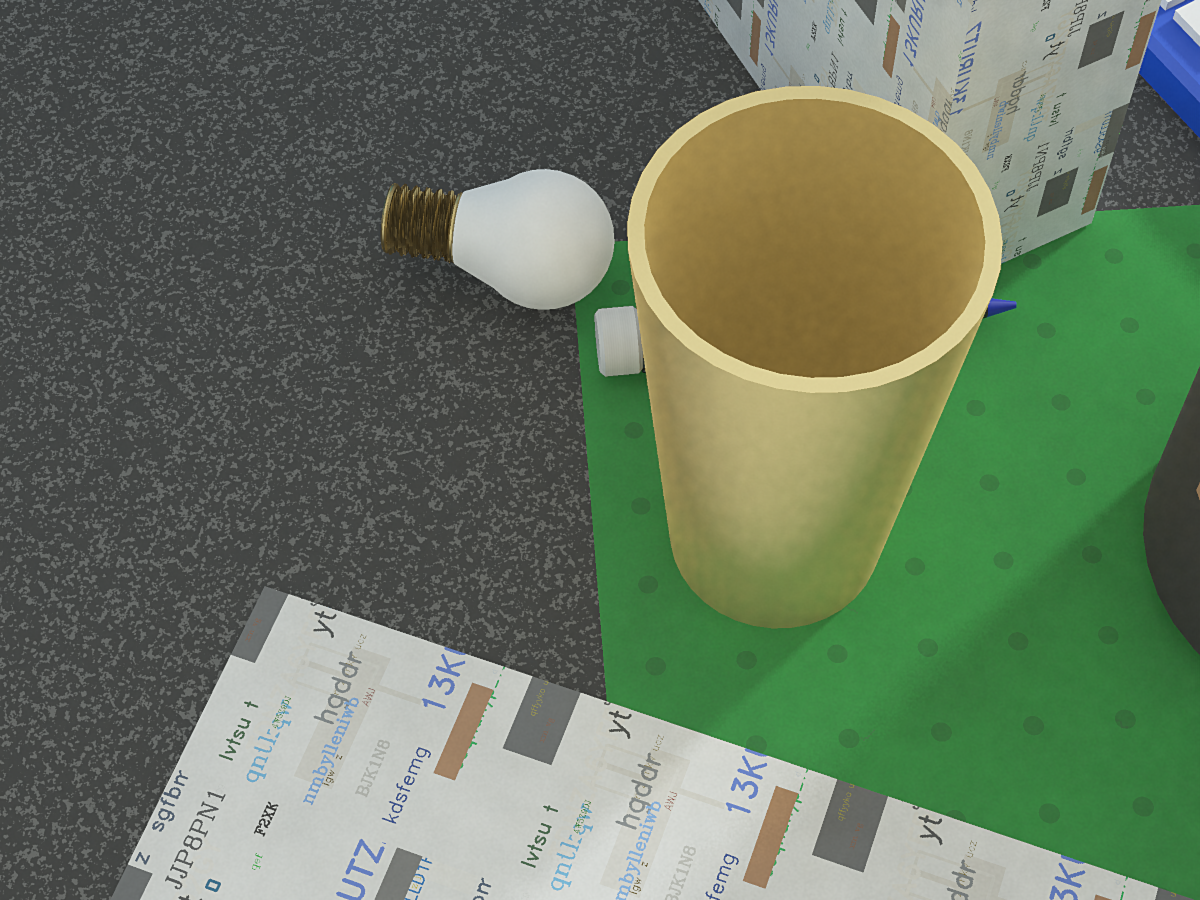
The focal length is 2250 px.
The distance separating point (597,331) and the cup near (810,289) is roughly 0.067 metres.
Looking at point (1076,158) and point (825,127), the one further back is point (1076,158).
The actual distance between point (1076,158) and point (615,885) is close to 0.193 metres.
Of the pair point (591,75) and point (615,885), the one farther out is point (591,75).
